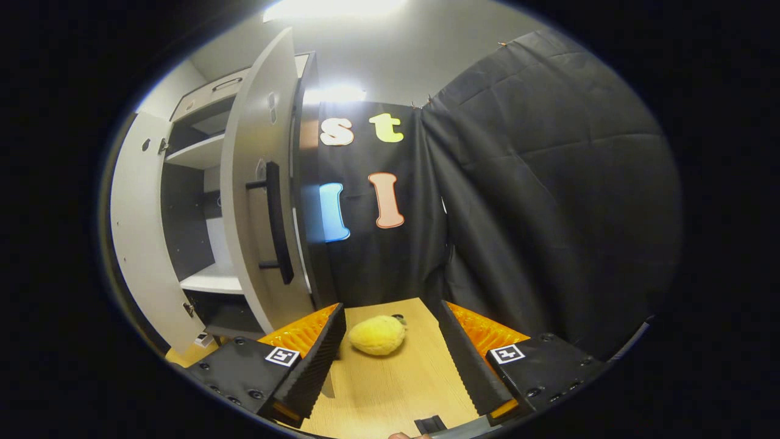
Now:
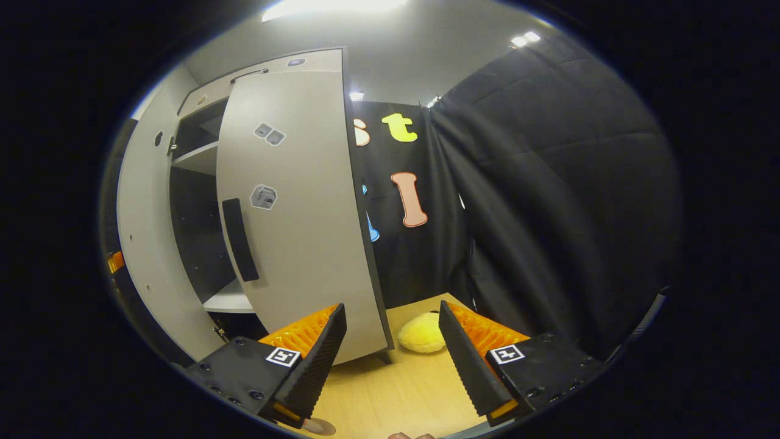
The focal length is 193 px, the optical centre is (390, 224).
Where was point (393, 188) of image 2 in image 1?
[369, 188]
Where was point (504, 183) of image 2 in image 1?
[485, 188]
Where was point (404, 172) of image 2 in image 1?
[383, 173]
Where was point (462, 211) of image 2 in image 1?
[443, 214]
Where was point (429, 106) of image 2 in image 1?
[421, 106]
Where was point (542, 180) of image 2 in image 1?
[524, 185]
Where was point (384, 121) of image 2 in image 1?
[371, 120]
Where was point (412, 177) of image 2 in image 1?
[391, 177]
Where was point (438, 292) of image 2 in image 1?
[411, 295]
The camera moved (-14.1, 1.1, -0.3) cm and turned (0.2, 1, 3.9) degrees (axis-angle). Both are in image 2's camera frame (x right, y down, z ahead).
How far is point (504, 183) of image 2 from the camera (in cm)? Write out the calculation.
In image 1: (485, 188)
Lens distortion: too large to triangulate
Depth ≈ 76.0 cm
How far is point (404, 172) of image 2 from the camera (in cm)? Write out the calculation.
In image 1: (383, 173)
Lens distortion: too large to triangulate
Depth ≈ 97.2 cm
